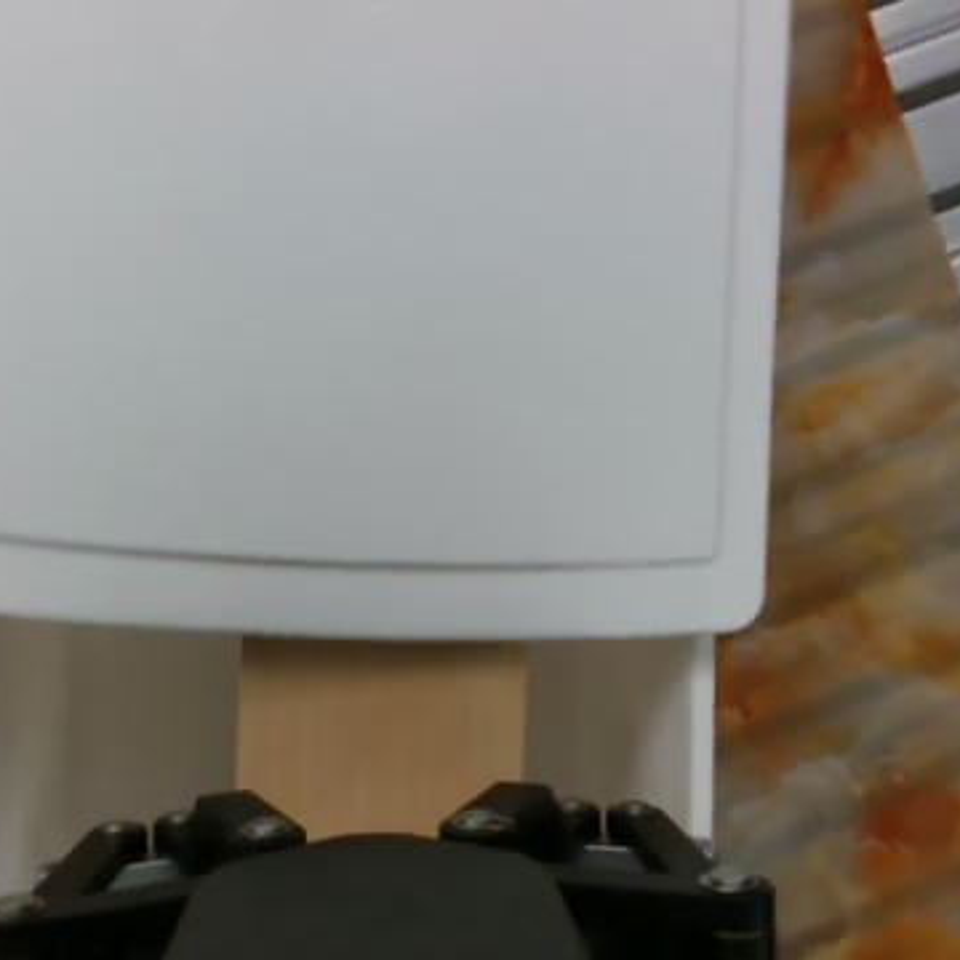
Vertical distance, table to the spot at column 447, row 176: 200 mm
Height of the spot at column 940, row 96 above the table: 0 mm
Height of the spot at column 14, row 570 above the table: 199 mm
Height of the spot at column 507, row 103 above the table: 200 mm
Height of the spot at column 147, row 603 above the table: 199 mm
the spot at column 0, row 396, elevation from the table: 200 mm
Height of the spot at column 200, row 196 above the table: 201 mm
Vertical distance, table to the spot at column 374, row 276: 200 mm
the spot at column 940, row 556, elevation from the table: 0 mm
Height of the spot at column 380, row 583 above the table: 199 mm
